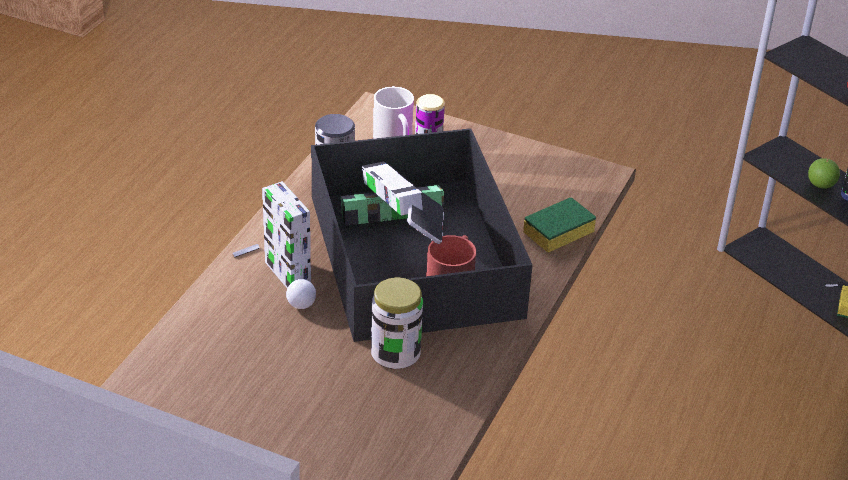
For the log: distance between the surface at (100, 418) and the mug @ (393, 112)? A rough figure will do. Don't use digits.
one hundred thirty-three centimetres
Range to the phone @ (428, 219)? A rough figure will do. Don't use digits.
two hundred fifty-eight centimetres
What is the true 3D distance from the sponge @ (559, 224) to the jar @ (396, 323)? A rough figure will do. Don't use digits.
forty-six centimetres
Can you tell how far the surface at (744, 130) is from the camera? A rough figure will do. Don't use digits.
three hundred ninety-three centimetres
